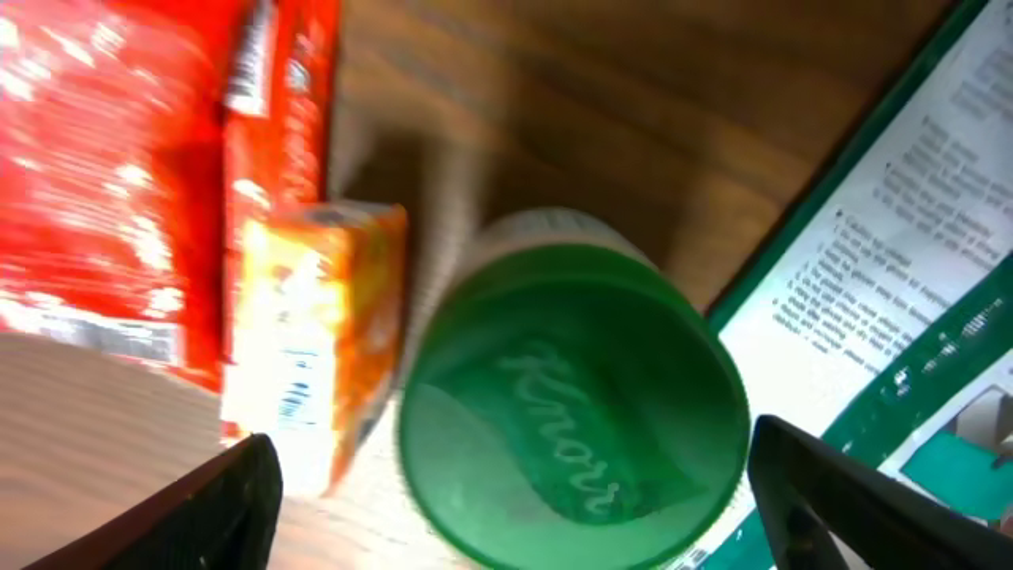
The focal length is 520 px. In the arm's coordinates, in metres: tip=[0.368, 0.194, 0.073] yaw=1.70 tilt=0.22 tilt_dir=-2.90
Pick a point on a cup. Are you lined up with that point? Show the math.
Cup: at (572, 415)
Where the gripper would land: (500, 469)
Gap right in the picture ≈ 0.013 m
Gap up in the picture ≈ 0.011 m
Picture right, in the arm's axes = (cos(yaw), sin(yaw)) = (cos(1.70), sin(1.70)) = (-0.129, 0.992)
Picture up, in the arm's axes = (-sin(yaw), cos(yaw)) = (-0.992, -0.129)
Move = gap right × picture right + gap up × picture up = 0.013 × (-0.129, 0.992) + 0.011 × (-0.992, -0.129) = (-0.013, 0.011) m
Target = tip + move = (0.368, 0.194) + (-0.013, 0.011) = (0.355, 0.205) m
Length of the move = √((-0.013)² + 0.011²) = 0.017 m
Lined up (within 0.02 m)? 0.017 < 0.02, so yes
